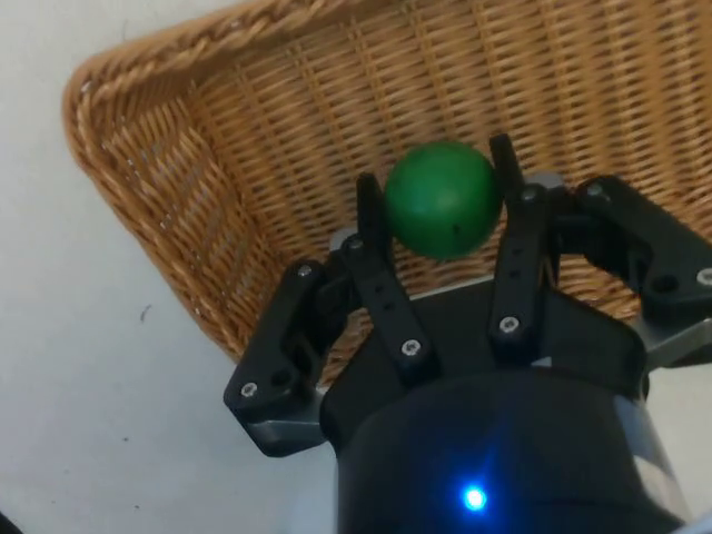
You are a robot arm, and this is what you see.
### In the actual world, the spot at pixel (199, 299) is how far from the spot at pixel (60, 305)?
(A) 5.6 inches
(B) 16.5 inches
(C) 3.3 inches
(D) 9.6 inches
A

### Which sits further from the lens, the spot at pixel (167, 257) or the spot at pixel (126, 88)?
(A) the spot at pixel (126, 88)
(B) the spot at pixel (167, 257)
B

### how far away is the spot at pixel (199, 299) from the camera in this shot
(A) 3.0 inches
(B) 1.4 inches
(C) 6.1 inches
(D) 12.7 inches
D

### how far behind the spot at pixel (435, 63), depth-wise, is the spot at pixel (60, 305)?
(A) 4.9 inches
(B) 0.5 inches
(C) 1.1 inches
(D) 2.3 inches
A

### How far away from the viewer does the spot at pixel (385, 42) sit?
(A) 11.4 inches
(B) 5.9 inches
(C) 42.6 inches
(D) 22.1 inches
A

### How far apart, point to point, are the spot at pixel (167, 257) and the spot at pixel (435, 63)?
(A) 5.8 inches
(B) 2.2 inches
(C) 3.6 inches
A

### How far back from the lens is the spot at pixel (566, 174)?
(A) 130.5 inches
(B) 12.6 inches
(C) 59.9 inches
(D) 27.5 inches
B

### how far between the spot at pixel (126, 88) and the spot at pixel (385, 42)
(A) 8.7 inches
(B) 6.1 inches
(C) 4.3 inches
C

